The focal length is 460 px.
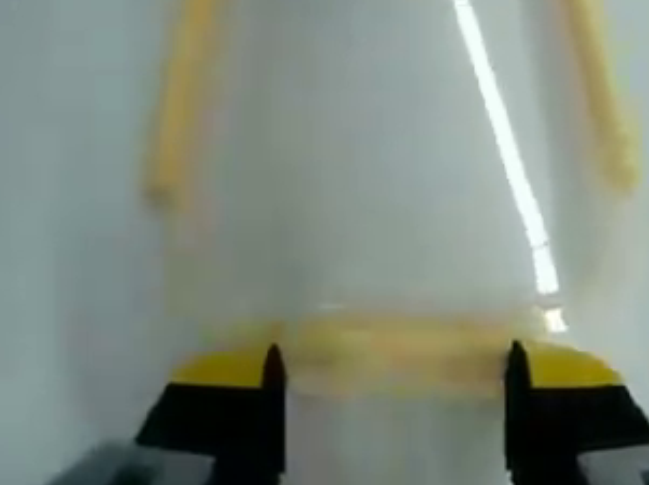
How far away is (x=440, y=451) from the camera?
12.2 cm

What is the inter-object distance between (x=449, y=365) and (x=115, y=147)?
5.30 inches

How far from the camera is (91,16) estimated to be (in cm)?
16.6

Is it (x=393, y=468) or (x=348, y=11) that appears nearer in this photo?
(x=393, y=468)

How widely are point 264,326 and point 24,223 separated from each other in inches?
4.26

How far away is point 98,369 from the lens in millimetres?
141

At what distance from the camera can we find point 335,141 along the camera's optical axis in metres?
0.14

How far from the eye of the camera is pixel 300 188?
139 mm

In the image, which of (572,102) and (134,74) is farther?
(134,74)

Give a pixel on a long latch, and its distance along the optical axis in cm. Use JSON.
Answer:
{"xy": [182, 70], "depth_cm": 15.3}

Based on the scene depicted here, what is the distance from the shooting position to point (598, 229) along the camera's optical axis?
12.3 cm

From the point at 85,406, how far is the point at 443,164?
0.15m

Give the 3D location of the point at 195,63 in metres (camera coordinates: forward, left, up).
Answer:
(0.152, 0.049, 0.063)

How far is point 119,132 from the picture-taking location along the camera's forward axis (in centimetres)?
15.3

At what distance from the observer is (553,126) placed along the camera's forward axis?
130 mm

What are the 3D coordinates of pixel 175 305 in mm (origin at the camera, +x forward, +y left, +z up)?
(140, 48, -21)

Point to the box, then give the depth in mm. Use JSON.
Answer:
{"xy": [382, 113], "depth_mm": 139}
